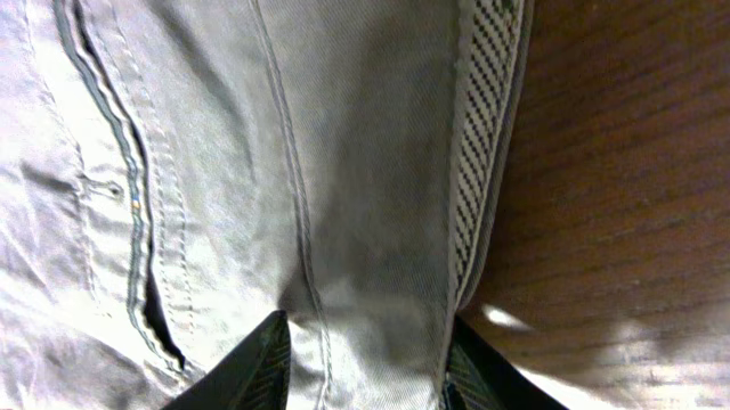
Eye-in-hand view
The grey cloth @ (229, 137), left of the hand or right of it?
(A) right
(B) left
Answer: B
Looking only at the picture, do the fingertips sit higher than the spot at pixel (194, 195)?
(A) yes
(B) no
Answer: B
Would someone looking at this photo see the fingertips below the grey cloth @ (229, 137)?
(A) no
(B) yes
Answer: B
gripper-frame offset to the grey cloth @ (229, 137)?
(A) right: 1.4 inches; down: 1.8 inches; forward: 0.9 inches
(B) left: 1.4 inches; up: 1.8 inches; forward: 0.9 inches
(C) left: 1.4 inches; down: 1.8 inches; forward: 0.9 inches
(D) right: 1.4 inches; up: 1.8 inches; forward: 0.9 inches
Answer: B
